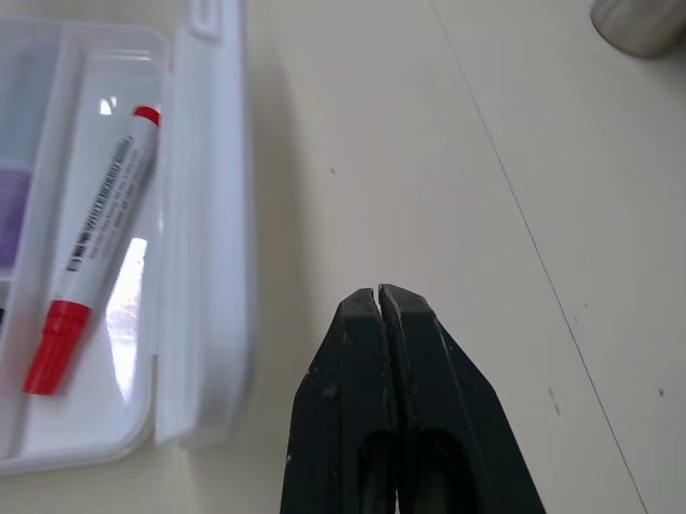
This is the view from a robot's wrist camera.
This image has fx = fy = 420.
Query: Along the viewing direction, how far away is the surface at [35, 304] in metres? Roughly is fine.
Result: 0.16 meters
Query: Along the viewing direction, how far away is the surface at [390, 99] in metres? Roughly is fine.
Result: 0.25 meters
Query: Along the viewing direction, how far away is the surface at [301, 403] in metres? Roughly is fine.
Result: 0.06 meters
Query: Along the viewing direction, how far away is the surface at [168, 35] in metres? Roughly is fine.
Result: 0.23 meters
